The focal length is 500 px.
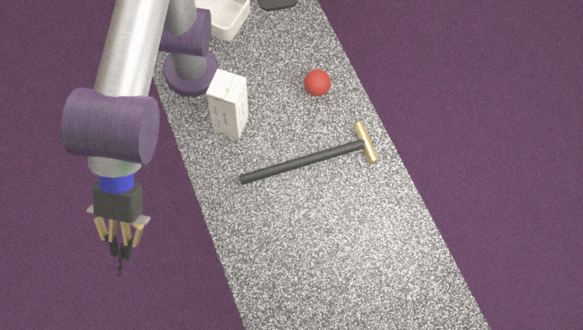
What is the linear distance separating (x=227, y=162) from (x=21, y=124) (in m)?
1.316

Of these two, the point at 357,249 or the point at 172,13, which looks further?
the point at 357,249

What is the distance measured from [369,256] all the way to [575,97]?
1.683 meters

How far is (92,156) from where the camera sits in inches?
30.54

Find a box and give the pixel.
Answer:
(228, 103)

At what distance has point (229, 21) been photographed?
4.515ft

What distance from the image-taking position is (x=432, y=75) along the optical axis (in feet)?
7.529

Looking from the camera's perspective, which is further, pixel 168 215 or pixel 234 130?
pixel 168 215

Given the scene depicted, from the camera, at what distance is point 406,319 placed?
3.668 ft

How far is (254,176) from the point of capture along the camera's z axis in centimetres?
119.5

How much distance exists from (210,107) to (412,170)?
1216 mm

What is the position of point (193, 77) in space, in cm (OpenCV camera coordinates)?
(-24.7, -22.1, 125.3)

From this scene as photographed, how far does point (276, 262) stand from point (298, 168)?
239 millimetres

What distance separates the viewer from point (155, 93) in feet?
7.158

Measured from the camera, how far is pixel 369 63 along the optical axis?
7.542 ft

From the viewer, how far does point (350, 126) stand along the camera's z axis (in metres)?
1.284

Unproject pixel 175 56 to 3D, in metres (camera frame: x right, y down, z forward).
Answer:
(-0.273, -0.256, 1.169)

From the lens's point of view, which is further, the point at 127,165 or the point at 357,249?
the point at 357,249

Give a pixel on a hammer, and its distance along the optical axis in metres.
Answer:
(317, 157), 1.221 metres
